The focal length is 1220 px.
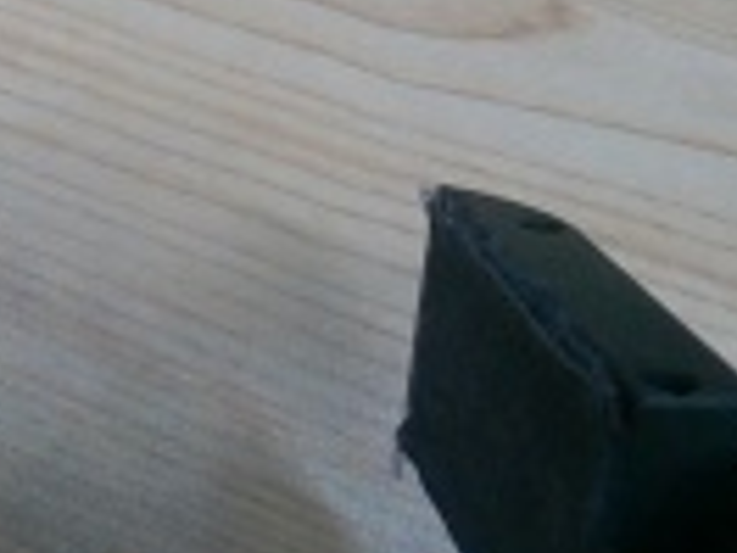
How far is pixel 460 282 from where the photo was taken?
0.094 metres

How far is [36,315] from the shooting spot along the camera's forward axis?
0.123m

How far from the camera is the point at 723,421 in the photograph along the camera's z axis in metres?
0.075

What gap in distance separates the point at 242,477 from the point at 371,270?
0.096ft

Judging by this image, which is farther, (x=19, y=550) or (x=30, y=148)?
(x=30, y=148)

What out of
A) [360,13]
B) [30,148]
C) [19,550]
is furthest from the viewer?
[360,13]

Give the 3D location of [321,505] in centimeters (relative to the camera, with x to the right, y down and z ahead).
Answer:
(-0.5, 2.3, 12.3)

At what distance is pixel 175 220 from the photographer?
5.27 inches

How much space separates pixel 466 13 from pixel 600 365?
0.301 feet

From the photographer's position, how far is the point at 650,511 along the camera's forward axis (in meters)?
0.077

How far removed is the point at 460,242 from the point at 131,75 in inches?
2.46

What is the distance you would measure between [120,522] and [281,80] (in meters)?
0.058

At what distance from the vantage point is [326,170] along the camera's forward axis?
143 millimetres

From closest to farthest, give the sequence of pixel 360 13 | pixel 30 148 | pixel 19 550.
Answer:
pixel 19 550, pixel 30 148, pixel 360 13

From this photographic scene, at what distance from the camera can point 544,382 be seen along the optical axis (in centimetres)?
8.2

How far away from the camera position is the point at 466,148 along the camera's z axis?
5.94 inches

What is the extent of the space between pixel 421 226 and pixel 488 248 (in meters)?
0.052

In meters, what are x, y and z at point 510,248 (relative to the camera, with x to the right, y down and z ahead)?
(0.010, -0.002, 0.092)

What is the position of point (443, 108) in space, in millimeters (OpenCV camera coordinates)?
(8, -20, 153)

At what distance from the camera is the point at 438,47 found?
157 millimetres

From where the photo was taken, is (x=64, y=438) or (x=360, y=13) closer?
(x=64, y=438)
